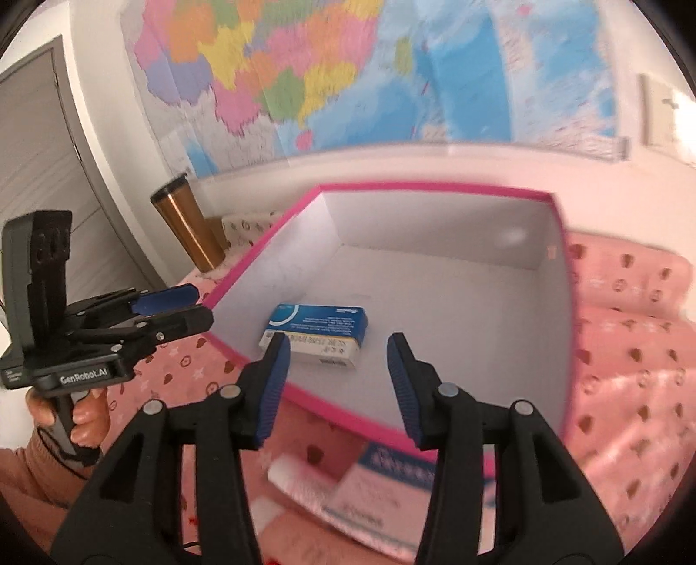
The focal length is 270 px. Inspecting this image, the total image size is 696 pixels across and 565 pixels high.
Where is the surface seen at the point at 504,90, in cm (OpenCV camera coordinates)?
(16.6, -18.3, 18.1)

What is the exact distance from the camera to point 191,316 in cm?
14.8

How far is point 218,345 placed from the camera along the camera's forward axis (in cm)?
18.8

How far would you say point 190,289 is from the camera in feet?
0.643

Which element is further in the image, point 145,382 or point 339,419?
point 145,382

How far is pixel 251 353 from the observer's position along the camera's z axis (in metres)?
0.282

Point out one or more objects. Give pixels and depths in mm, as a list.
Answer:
- flat packet [383, 491]: 125 mm
- small carton [316, 335]: 264 mm
- tube [300, 478]: 154 mm

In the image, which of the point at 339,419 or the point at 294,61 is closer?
the point at 339,419

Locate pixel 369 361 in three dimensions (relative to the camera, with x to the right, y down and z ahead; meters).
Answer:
(0.031, 0.087, 0.252)

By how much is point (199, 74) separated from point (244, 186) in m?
0.251

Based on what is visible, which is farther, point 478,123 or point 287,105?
point 287,105

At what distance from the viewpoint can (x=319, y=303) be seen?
0.334 metres

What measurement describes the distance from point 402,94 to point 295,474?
0.374 meters

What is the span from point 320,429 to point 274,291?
16.3 cm

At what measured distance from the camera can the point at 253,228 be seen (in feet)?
1.632

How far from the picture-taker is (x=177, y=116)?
0.442 metres

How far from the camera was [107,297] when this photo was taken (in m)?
0.155

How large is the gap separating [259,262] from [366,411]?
18.7 cm
